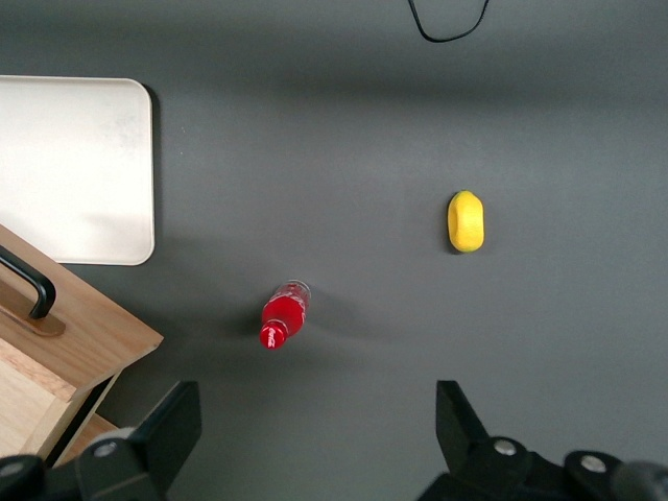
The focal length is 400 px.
<question>Compare the depth of the surface at x=336, y=443 and the surface at x=41, y=363. Which is farther?
(A) the surface at x=336, y=443
(B) the surface at x=41, y=363</question>
<answer>A</answer>
<question>Is the surface at x=303, y=399 more than 100 centimetres from where the picture was taken?
(A) No
(B) Yes</question>
<answer>A</answer>
<question>what is distance of the surface at x=213, y=378 to the camera
(A) 31.7 centimetres
(B) 16.1 centimetres
(C) 123.5 centimetres
(D) 62.6 centimetres</question>
<answer>D</answer>
<question>Distance between the surface at x=454, y=196 and the surface at x=41, y=363 please
(A) 51.4 centimetres
(B) 240.9 centimetres
(C) 23.7 centimetres
(D) 111.3 centimetres</question>
<answer>A</answer>
<question>camera to the surface at x=454, y=196 distance pls
(A) 22.0 centimetres
(B) 58.7 centimetres
(C) 35.9 centimetres</question>
<answer>B</answer>
